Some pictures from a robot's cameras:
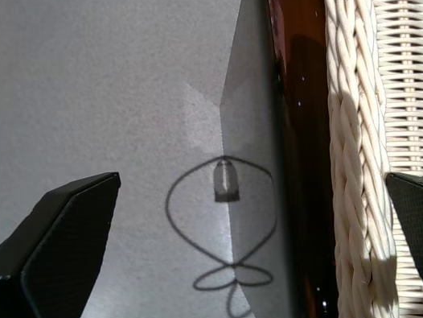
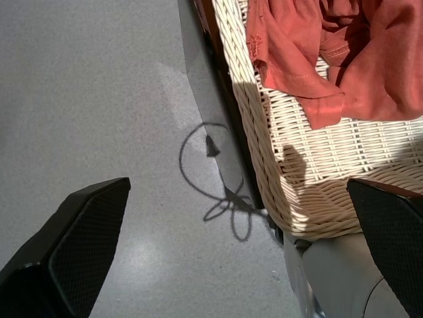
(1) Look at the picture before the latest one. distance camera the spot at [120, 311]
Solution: 52.3 centimeters from the camera.
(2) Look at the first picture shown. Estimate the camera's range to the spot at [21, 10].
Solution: The depth is 62.3 centimeters.
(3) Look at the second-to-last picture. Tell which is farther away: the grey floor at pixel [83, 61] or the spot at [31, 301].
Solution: Farther: the grey floor at pixel [83, 61]
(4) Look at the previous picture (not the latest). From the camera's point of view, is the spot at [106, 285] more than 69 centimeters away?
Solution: No.
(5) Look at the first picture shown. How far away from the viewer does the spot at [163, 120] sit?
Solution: Looks like 54.5 centimeters.
